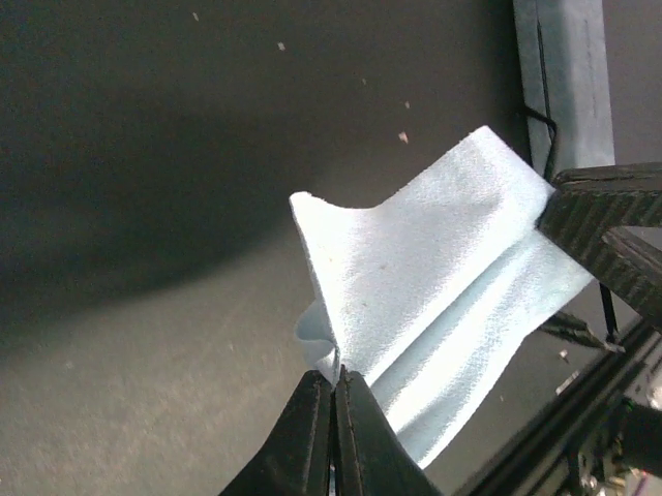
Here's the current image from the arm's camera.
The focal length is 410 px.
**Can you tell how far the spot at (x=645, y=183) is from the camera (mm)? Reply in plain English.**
It's about 95 mm away.

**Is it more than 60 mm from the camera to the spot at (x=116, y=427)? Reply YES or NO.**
YES

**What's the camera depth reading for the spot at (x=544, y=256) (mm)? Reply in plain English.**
I'd estimate 113 mm.

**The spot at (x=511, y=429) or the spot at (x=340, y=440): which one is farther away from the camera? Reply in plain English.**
The more distant is the spot at (x=511, y=429).

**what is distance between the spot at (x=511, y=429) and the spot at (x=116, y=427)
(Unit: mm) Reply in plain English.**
approx 271 mm

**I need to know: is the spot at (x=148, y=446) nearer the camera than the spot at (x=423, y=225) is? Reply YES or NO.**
NO

